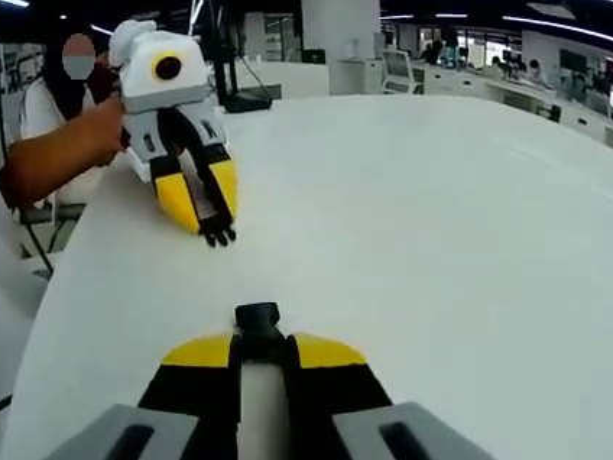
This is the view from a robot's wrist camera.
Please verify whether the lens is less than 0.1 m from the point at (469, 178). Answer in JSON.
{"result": false}
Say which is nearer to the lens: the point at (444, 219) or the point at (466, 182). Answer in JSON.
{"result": "point at (444, 219)"}
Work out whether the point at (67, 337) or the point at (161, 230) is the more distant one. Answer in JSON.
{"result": "point at (161, 230)"}
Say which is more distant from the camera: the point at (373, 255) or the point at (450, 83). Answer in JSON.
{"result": "point at (450, 83)"}
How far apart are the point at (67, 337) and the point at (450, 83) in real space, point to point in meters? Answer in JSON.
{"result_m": 3.139}
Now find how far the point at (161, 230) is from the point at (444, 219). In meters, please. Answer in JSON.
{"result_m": 0.222}
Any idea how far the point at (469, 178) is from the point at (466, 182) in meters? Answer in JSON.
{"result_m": 0.015}
